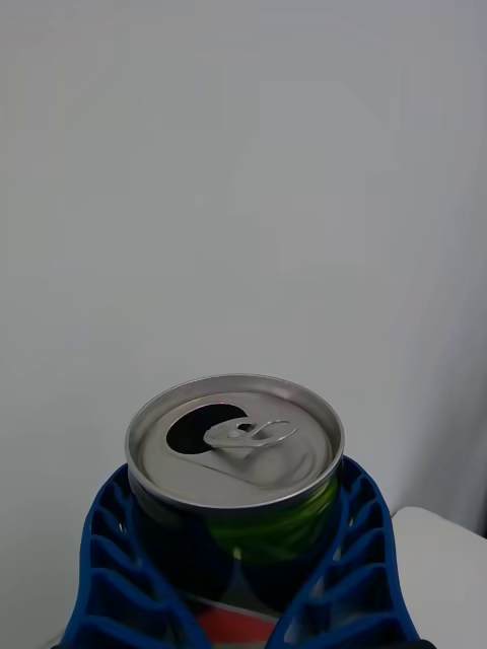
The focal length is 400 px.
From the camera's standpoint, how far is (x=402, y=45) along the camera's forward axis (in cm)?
35.3

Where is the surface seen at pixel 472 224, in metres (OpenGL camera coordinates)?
(0.329, 0.146, -0.566)

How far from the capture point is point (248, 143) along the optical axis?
0.853ft

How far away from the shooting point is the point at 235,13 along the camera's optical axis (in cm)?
23.1

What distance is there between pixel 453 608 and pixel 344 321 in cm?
40.7

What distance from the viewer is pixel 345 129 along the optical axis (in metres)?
0.32

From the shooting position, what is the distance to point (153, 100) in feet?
0.71

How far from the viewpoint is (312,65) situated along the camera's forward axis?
11.00 inches

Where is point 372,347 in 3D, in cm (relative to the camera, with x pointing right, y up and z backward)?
(14.3, -2.3, -43.7)

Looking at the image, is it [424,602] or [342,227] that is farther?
[424,602]

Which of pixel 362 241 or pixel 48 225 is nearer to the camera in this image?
pixel 48 225

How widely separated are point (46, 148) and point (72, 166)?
1.4 cm

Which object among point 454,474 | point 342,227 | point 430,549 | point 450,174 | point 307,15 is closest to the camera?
point 307,15

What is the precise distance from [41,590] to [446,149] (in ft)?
1.86

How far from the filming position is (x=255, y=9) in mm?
238

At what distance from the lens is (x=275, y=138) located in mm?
273

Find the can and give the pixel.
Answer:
(234,457)

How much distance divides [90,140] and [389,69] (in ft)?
0.93
